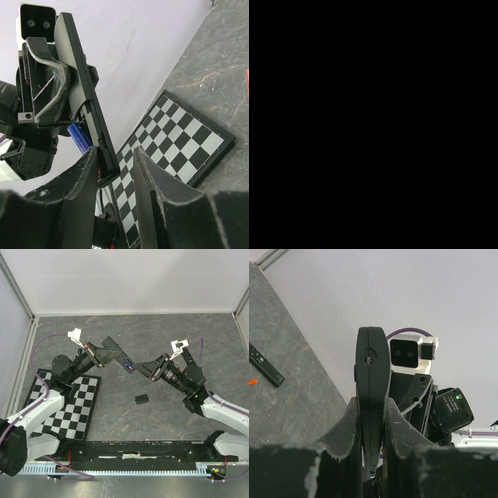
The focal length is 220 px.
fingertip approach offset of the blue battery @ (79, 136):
0.016 m
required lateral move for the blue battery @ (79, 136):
Left
